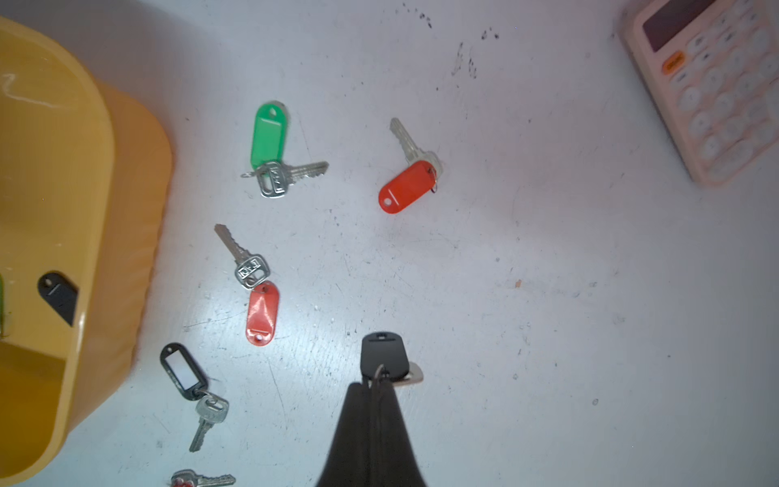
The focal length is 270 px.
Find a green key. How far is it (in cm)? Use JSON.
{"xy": [272, 115], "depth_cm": 19.8}
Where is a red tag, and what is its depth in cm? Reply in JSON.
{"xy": [263, 300], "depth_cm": 21.7}
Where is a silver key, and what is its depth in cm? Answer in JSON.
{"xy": [252, 271], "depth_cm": 21.4}
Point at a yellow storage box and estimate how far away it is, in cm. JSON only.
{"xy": [85, 147], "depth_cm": 19.8}
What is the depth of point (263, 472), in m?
0.24
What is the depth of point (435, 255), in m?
0.22
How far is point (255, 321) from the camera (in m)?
0.22
